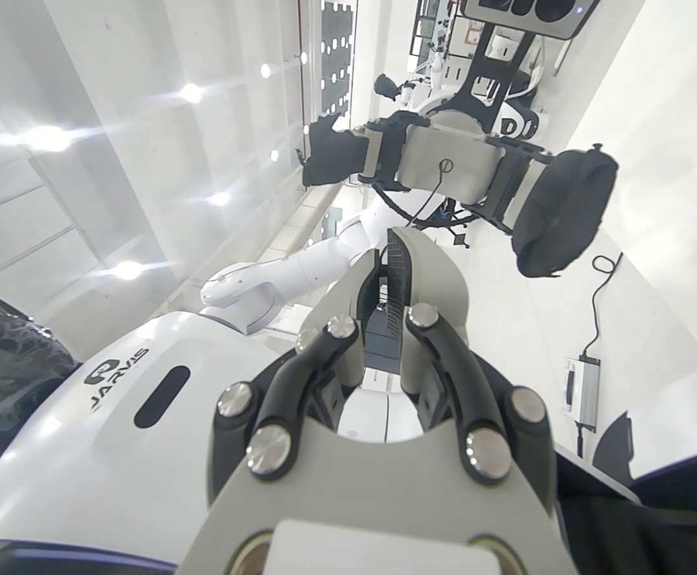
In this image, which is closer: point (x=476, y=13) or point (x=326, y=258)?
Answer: point (x=476, y=13)
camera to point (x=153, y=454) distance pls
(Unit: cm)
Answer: 35.5
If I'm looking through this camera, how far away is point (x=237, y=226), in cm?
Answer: 630.3
